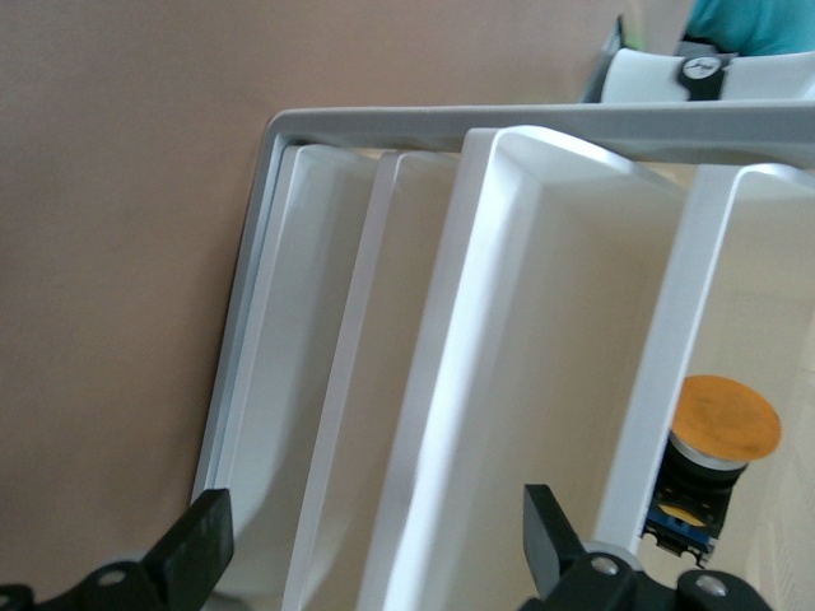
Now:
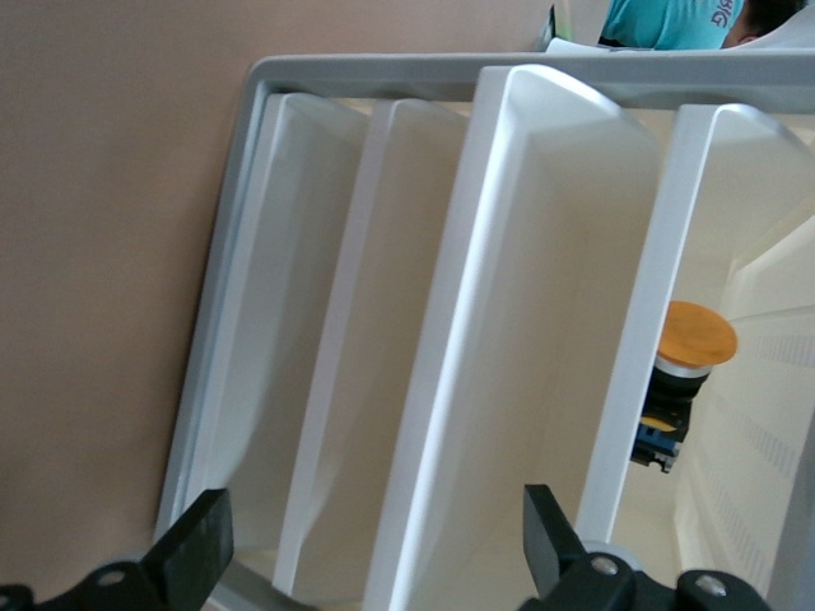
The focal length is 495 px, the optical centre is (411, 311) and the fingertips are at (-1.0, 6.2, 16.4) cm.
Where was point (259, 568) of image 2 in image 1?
out of view
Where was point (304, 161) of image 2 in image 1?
[324, 207]
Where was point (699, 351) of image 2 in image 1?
[729, 445]
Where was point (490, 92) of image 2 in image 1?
[476, 156]
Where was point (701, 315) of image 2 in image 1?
[739, 396]
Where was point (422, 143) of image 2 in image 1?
[434, 192]
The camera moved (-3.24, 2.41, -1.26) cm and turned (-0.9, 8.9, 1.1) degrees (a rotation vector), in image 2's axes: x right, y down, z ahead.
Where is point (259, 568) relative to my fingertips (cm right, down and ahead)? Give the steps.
Match in image 1: out of view, so can't triangulate
Estimated depth ≈ 26.2 cm
Right of the camera ≈ -8.2 cm
Down from the camera ≈ 13.8 cm
Offset = (right, down, depth) - fingertips = (-8.2, 13.8, 26.2) - (-1.0, 6.2, 16.4) = (-7.2, 7.6, 9.8) cm
Between the fingers? no
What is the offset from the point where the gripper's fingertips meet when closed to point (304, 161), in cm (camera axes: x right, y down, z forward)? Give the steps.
Match in image 1: (324, 207)
Lens distortion: small
Corrected for the turn = (324, 207) rotated by (0.9, -8.9, -1.1) degrees = (239, 197)
Shift in x = 239 - 304 = -65 px
Pixels from centre = 239 - 411 = -172 px
Depth = (focal length × move right - pixels from centre × move ahead) / shift = (495 × (-3.24) - (-172) × (-1.26)) / (-65) = (-1603.8 - 216.72) / (-65) = -1820.52 / (-65) = 28.0 cm
Right of the camera = (x - centre x) × depth / focal length = (304 - 411) × 28.0 / 495 = -6.1 cm
Down from the camera = (y - centre y) × depth / focal length = (161 - 311) × 28.0 / 495 = -8.5 cm
Offset = (right, down, depth) - fingertips = (-6.1, -8.5, 28.0) - (-1.0, 6.2, 16.4) = (-5.1, -14.7, 11.6) cm
Between the fingers? no
